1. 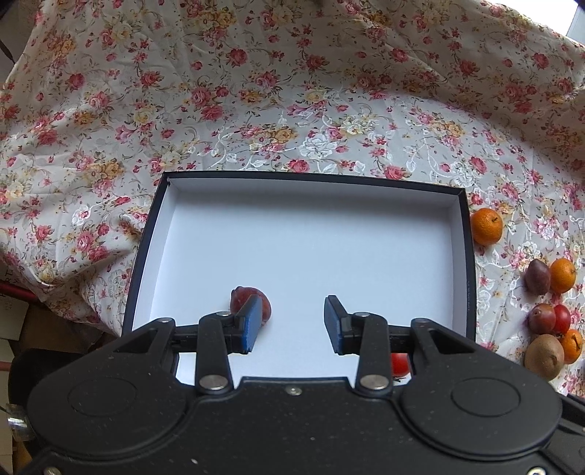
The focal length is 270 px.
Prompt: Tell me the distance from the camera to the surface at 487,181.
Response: Approximately 281 millimeters

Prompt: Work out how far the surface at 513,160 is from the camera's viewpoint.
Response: Approximately 287 millimeters

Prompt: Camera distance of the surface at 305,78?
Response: Approximately 350 millimeters

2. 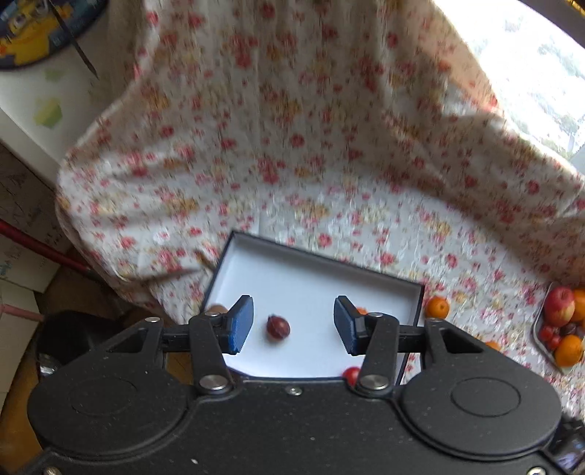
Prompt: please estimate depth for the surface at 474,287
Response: Approximately 413 millimeters

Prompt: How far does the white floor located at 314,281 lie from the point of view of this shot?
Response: Approximately 445 millimeters

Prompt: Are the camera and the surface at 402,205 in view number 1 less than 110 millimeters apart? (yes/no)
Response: No

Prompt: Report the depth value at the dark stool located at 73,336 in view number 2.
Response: Approximately 551 millimeters

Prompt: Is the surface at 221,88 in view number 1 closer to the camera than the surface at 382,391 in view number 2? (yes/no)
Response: No

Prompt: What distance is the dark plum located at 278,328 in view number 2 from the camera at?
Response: Approximately 395 millimeters

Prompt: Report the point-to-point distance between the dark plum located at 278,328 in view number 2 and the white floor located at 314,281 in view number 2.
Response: Approximately 99 millimeters

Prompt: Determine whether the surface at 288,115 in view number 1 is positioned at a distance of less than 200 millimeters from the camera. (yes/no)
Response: No

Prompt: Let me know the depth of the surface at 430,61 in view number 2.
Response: Approximately 334 millimeters

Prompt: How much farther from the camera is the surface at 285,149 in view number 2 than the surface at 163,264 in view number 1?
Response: 196 millimeters

